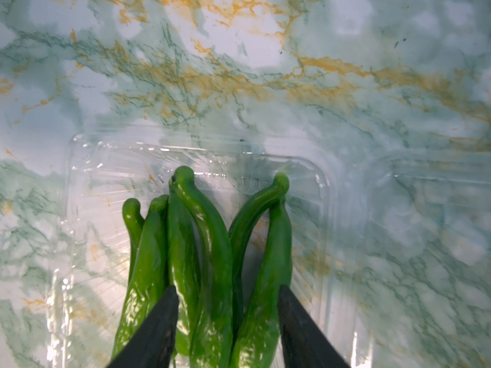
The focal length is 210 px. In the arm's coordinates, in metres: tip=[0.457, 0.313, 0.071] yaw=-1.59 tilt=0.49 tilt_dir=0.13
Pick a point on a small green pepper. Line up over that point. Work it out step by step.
Small green pepper: at (183, 251)
Spot straight below the gripper: (223, 282)
Offset right in the image ~ -0.025 m
Offset up in the image ~ 0.013 m
Image right, in the arm's axes = (cos(yaw), sin(yaw)) = (cos(-1.59), sin(-1.59)) = (-0.019, -1.000)
Image up, in the arm's axes = (-sin(yaw), cos(yaw)) = (1.000, -0.019)
Move = offset right * image right + offset up * image up = -0.025 * (-0.019, -1.000) + 0.013 * (1.000, -0.019) = (0.013, 0.025) m
Target = tip + move = (0.457, 0.313) + (0.013, 0.025) = (0.470, 0.338) m
Length of the move = sqrt(0.013**2 + 0.025**2) = 0.028 m
Lined up already (within 0.02 m)? 0.028 >= 0.02, so no
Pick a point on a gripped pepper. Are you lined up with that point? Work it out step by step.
Gripped pepper: at (266, 197)
Spot straight below the gripper: (223, 282)
Offset right in the image ~ 0.026 m
Offset up in the image ~ 0.043 m
Image right, in the arm's axes = (cos(yaw), sin(yaw)) = (cos(-1.59), sin(-1.59)) = (-0.019, -1.000)
Image up, in the arm's axes = (-sin(yaw), cos(yaw)) = (1.000, -0.019)
Move = offset right * image right + offset up * image up = 0.026 * (-0.019, -1.000) + 0.043 * (1.000, -0.019) = (0.043, -0.027) m
Target = tip + move = (0.457, 0.313) + (0.043, -0.027) = (0.500, 0.286) m
Length of the move = sqrt(0.043**2 + (-0.027)**2) = 0.051 m
Lined up (within 0.02 m)? 0.051 >= 0.02, so no
